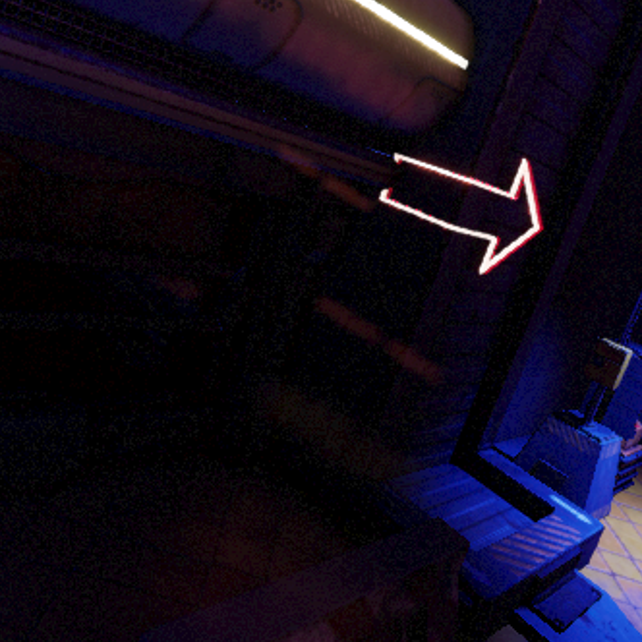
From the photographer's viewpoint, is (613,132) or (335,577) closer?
(335,577)

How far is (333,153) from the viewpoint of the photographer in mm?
4822

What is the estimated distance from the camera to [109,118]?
4.33m

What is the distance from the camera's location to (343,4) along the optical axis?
3.84 metres

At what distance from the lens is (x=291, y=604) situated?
353 cm

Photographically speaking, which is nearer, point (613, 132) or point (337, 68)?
point (337, 68)

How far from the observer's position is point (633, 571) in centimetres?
690

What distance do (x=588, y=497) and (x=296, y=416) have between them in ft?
11.9

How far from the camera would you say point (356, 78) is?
431cm

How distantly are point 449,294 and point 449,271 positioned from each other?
0.25 meters

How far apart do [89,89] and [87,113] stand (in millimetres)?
870

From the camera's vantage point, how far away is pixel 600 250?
848 cm

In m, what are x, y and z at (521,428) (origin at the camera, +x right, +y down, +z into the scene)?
(2.94, 1.50, 9.16)

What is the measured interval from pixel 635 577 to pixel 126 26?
7.10 m

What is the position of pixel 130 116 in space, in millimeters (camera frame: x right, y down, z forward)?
(-1379, -1507, 4419)

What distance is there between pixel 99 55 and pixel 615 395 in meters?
7.49

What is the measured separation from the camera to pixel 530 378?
340 inches

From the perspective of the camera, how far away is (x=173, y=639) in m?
3.09

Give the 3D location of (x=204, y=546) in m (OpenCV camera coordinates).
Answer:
(-0.89, 1.70, 5.09)

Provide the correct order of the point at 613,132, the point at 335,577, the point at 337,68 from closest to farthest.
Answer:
the point at 335,577 → the point at 337,68 → the point at 613,132

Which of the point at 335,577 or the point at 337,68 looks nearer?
the point at 335,577

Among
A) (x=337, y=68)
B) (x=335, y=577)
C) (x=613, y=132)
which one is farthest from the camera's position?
(x=613, y=132)

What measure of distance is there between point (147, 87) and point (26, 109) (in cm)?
93
